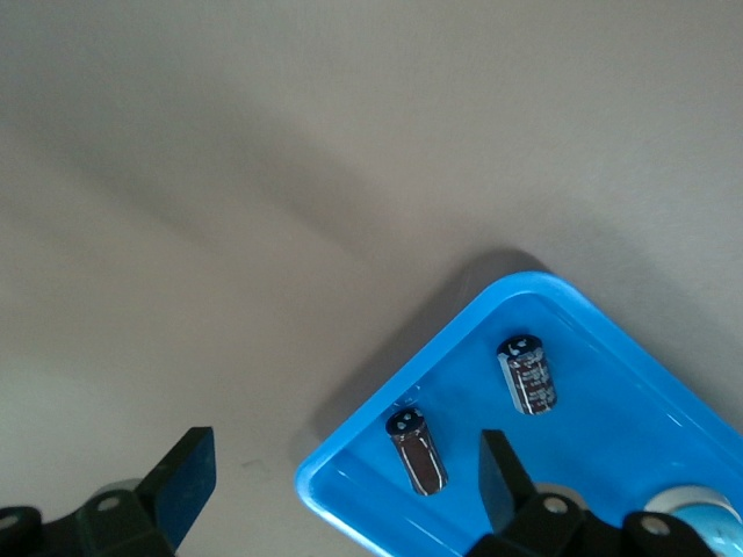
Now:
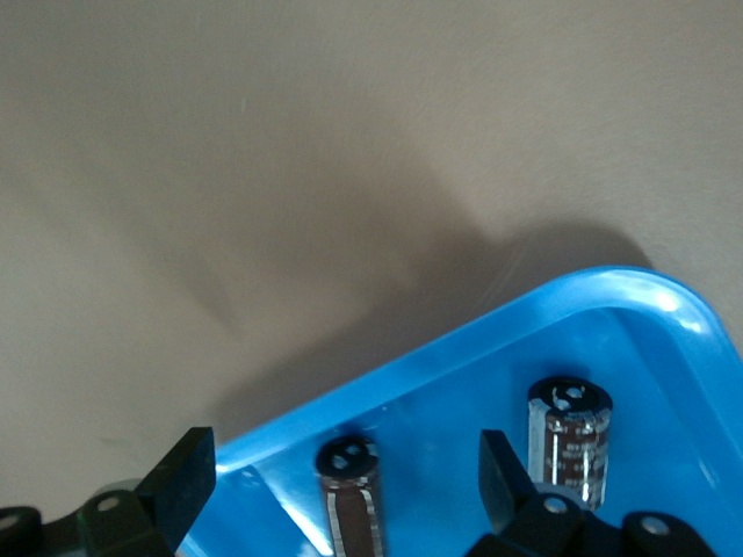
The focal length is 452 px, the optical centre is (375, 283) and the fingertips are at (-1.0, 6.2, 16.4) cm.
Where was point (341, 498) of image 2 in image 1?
[408, 448]
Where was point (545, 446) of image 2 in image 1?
[512, 378]
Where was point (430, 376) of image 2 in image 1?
[436, 358]
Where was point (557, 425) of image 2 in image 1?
[515, 364]
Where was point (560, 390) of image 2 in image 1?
[512, 344]
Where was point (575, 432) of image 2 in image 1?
[524, 365]
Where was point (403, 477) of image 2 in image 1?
[443, 424]
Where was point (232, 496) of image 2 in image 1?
[338, 473]
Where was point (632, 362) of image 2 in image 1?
[549, 317]
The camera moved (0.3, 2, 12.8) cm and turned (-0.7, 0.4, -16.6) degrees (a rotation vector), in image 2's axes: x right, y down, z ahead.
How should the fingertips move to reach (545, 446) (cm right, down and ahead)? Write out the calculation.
In image 1: (512, 378)
Lens distortion: small
Without the rotation = (512, 378) rotated by (0.7, -0.4, 16.6) degrees = (476, 407)
Shift in x = 476 - 545 = -69 px
Pixels from centre = 476 - 375 = 101 px
Depth = (focal length · move right - pixels from centre · move ahead) / shift = (452 · 0.3 - 101 · 12.8) / (-69) = (135.6 - 1292.8) / (-69) = -1157.2 / (-69) = 16.8 cm
Right of the camera = (x - centre x) · depth / focal length = (545 - 375) · 16.8 / 452 = 6.3 cm
Down from the camera = (y - centre y) · depth / focal length = (446 - 283) · 16.8 / 452 = 6.1 cm
From the fingertips = (right, down, depth) - fingertips = (6.3, 6.1, 16.8) - (-1.0, 6.2, 16.4) = (7.3, -0.1, 0.4) cm
Between the fingers? no
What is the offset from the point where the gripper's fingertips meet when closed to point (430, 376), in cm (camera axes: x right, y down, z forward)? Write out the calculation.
In image 1: (436, 358)
Lens distortion: small
Without the rotation = (436, 358) rotated by (0.7, -0.4, 16.6) degrees = (410, 366)
Shift in x = 410 - 430 = -20 px
Pixels from centre = 410 - 375 = 35 px
Depth = (focal length · move right - pixels from centre · move ahead) / shift = (452 · 0.3 - 35 · 12.8) / (-20) = (135.6 - 448) / (-20) = -312.4 / (-20) = 15.6 cm
Right of the camera = (x - centre x) · depth / focal length = (430 - 375) · 15.6 / 452 = 1.9 cm
Down from the camera = (y - centre y) · depth / focal length = (376 - 283) · 15.6 / 452 = 3.2 cm
From the fingertips = (right, down, depth) - fingertips = (1.9, 3.2, 15.6) - (-1.0, 6.2, 16.4) = (2.9, -3.0, -0.8) cm
Between the fingers? no
